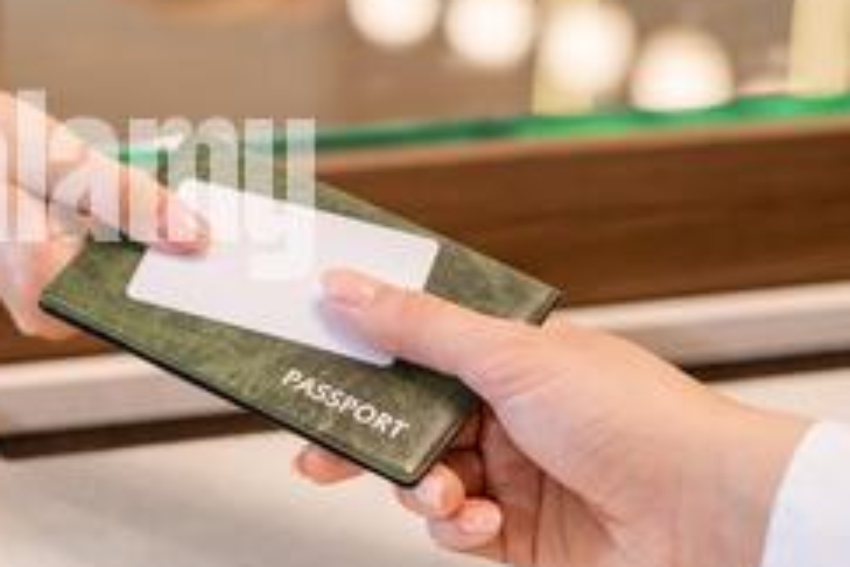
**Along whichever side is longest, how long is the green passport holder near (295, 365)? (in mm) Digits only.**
132

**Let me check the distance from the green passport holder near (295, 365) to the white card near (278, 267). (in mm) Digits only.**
38

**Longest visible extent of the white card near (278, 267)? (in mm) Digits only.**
89

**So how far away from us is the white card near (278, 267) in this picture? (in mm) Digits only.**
882

